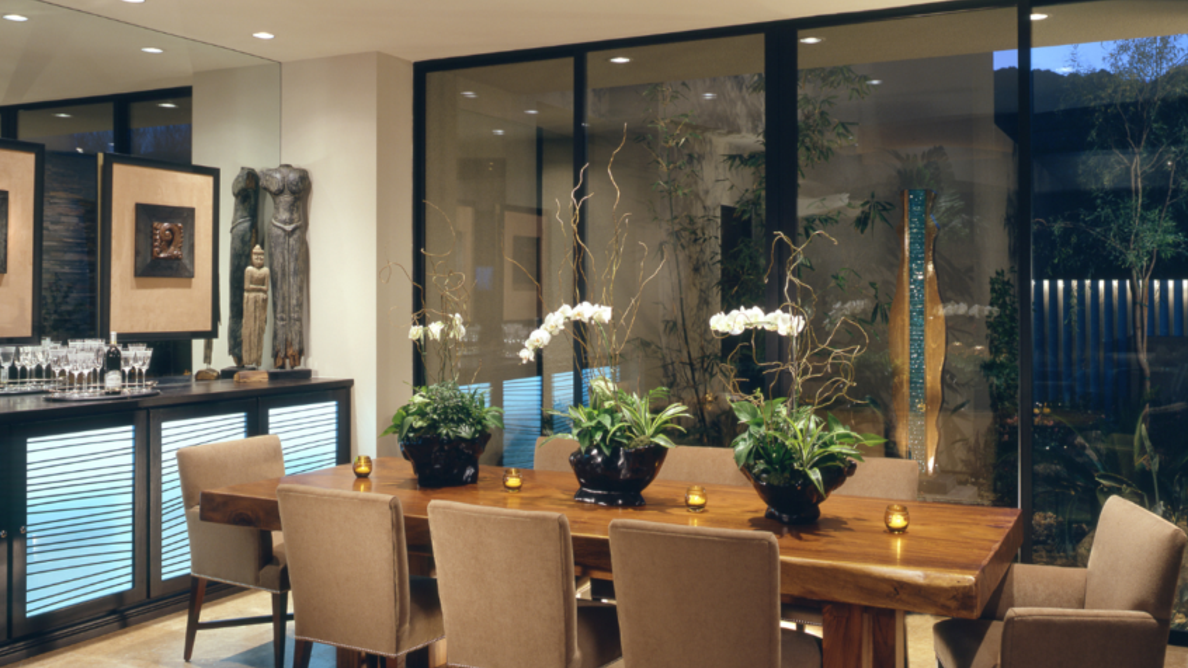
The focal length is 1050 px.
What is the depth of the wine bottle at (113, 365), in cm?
502.0
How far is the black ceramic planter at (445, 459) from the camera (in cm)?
392.0
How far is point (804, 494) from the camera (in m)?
3.238
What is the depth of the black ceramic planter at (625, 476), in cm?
356.6
